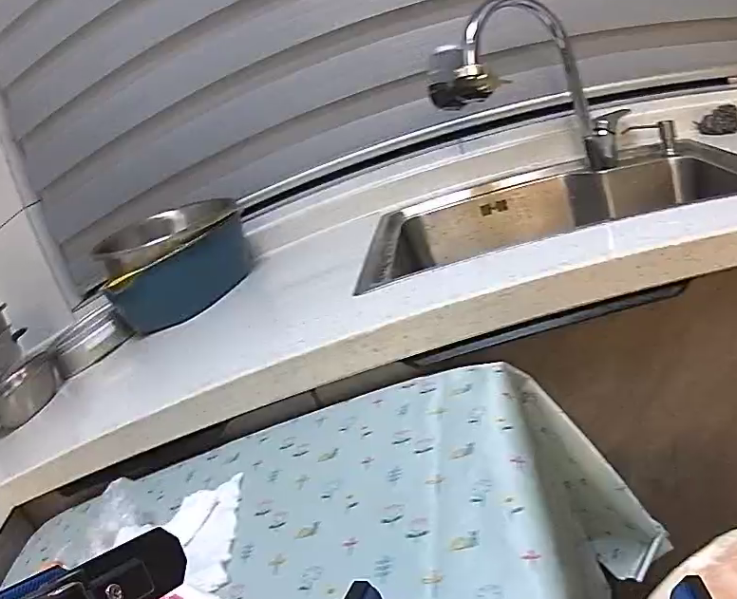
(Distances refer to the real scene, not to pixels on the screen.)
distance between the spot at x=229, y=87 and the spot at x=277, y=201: 10 inches
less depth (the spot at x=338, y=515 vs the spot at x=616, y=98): the spot at x=338, y=515
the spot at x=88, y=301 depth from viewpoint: 50 inches
